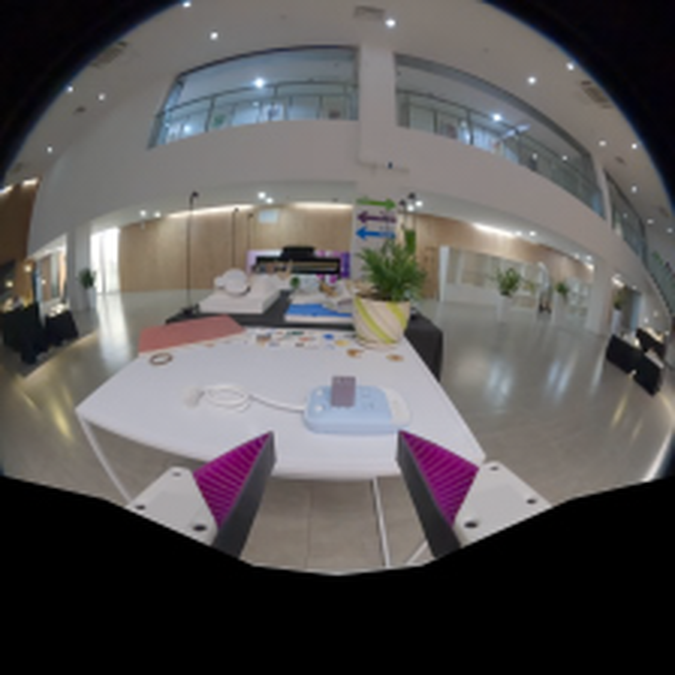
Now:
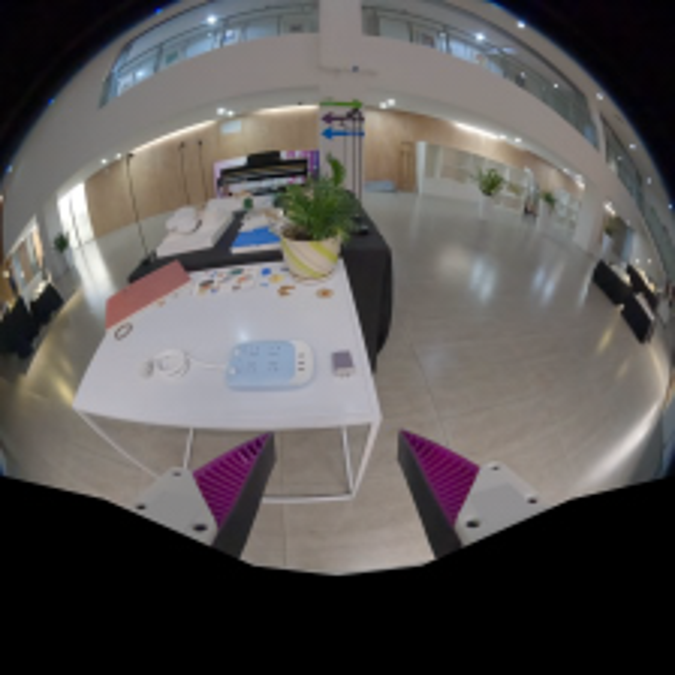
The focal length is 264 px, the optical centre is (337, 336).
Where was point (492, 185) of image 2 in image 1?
[510, 284]
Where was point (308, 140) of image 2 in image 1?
[339, 241]
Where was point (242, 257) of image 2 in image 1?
[298, 324]
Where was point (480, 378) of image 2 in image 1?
[515, 463]
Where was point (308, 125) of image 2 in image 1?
[341, 225]
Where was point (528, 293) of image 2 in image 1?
[550, 383]
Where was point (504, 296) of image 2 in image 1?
[529, 389]
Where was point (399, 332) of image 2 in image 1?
hidden
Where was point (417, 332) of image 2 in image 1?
hidden
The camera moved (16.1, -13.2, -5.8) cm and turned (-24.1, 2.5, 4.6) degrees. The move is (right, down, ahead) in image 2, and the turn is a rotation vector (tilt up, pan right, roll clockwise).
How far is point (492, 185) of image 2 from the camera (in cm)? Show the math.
In image 1: (510, 284)
Lens distortion: too large to triangulate
Estimated depth ≈ 363.5 cm
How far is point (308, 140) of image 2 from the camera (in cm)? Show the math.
In image 1: (339, 241)
Lens distortion: too large to triangulate
Estimated depth ≈ 423.5 cm
